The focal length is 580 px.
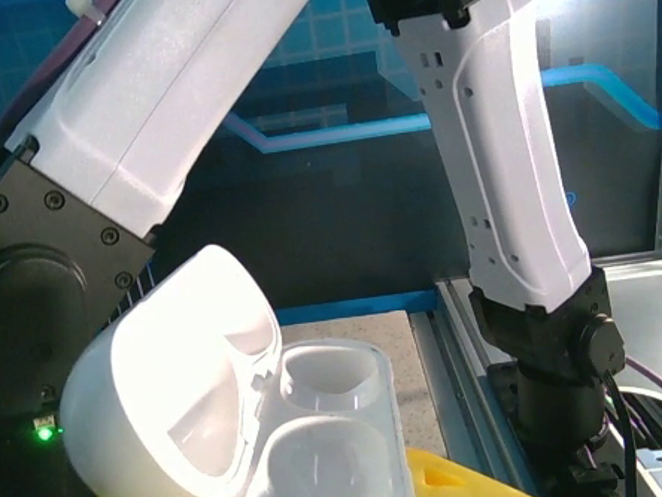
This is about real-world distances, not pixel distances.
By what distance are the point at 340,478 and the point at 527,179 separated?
0.995 ft

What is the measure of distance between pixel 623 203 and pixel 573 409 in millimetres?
399

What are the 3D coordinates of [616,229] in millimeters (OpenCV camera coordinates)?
(355, -24, 735)

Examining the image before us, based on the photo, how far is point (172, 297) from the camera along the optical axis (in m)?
0.078

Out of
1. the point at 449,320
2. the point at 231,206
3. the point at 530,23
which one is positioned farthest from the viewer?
the point at 231,206

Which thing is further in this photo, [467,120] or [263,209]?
[263,209]

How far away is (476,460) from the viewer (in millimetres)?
470

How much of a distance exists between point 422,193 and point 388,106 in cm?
11.2

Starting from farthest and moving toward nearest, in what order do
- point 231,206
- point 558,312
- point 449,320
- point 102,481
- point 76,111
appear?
point 231,206 > point 449,320 > point 558,312 > point 76,111 > point 102,481

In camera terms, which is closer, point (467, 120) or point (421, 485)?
point (421, 485)

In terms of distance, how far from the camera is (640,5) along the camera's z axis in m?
0.648

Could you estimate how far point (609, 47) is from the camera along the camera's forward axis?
2.174ft

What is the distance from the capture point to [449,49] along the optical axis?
300 mm

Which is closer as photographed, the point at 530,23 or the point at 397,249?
the point at 530,23

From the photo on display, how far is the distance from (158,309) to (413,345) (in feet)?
1.852

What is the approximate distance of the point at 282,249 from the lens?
2.432ft

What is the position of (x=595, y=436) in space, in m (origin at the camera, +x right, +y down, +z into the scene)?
(0.195, 0.139, 0.427)

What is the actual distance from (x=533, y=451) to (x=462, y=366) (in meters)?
0.154

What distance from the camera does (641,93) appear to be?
2.229 feet

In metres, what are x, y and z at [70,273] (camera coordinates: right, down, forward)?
(-0.085, 0.008, 0.186)

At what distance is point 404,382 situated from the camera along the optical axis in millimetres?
557

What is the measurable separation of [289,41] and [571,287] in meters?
0.427

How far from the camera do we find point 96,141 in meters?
0.194
